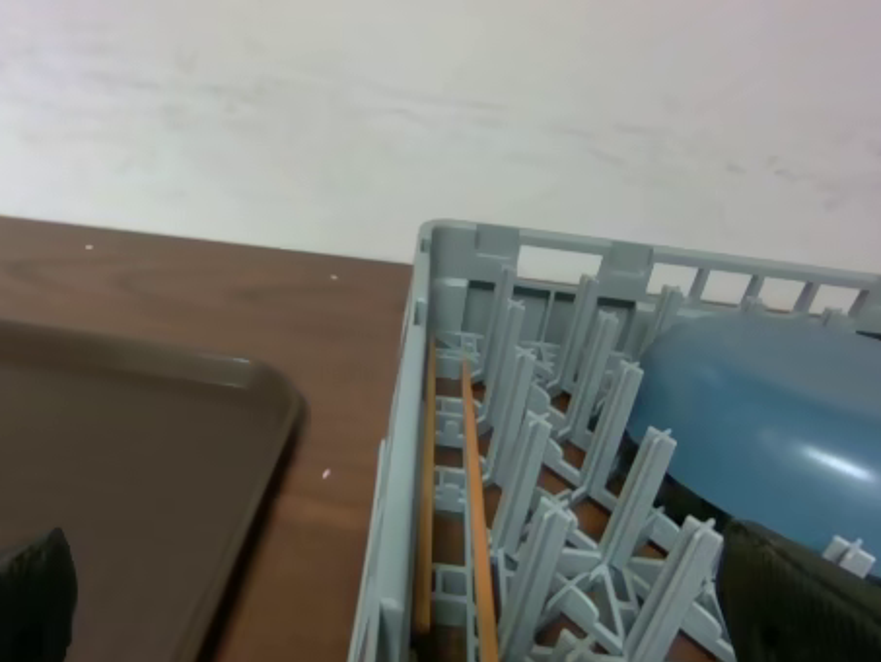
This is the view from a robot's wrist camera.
tcp to the blue plate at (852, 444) along the approach axis, how far
Use centimetres. No need to be exact. Leave out the unit.

14

Which side would I find the blue plate on relative to my fingers, left or right?

right

